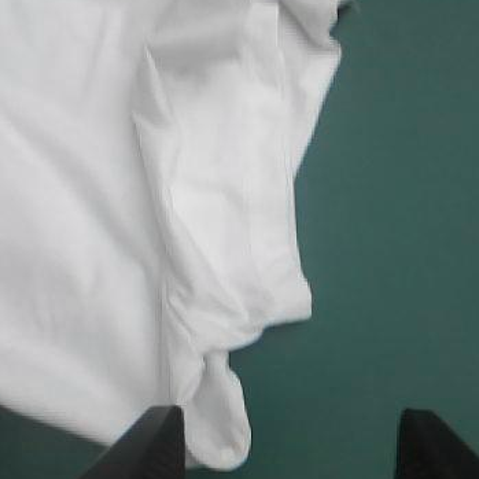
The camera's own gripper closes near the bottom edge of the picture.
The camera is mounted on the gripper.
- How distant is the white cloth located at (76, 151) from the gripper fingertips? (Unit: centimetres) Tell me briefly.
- roughly 25.4 centimeters
